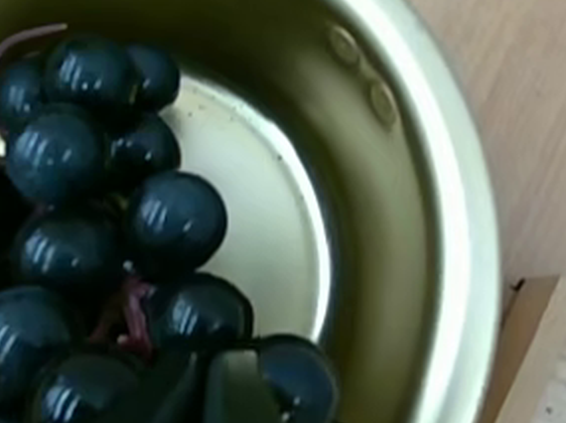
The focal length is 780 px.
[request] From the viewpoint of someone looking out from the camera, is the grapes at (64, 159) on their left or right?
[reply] left
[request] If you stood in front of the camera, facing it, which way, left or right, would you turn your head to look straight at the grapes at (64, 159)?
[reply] right
